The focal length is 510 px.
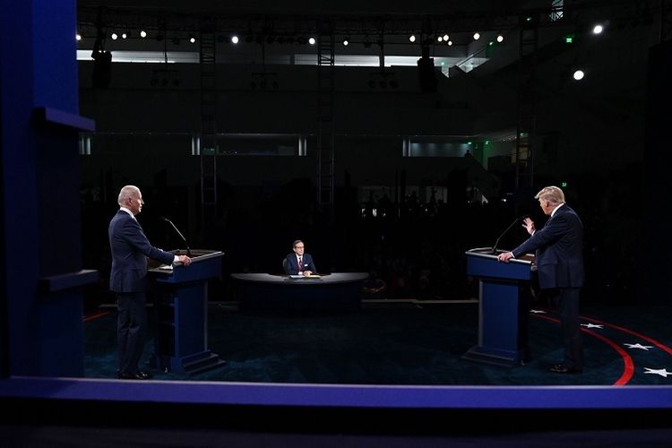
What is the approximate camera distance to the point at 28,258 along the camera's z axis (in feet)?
5.63

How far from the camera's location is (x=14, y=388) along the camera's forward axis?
1.48m

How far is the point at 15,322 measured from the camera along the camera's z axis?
1684mm

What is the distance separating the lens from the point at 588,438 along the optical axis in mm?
1377

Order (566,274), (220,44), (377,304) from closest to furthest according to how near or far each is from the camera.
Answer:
(566,274)
(377,304)
(220,44)

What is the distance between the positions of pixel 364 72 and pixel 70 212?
15.0 meters

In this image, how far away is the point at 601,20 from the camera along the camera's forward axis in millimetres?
9766

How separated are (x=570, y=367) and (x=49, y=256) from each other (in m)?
4.34

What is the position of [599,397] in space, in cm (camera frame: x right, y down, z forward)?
(72, 48, 141)

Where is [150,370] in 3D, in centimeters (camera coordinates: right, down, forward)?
(-169, 133, 465)

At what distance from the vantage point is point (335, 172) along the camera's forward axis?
15164 millimetres

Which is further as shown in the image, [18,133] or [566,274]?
[566,274]

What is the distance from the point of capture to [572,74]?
13578mm

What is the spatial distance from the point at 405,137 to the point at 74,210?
50.2 feet

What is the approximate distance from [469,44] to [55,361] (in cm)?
1834

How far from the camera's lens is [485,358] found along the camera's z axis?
4.96m

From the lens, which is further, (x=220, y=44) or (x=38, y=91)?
(x=220, y=44)

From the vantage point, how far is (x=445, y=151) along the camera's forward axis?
18312 millimetres

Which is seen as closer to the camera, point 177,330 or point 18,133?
point 18,133

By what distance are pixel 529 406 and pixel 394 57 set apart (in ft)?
59.1

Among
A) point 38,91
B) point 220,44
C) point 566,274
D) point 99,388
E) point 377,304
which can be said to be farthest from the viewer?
point 220,44

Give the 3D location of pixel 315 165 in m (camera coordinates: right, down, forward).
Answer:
(-0.58, -1.68, 14.63)

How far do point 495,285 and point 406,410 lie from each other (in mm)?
3780
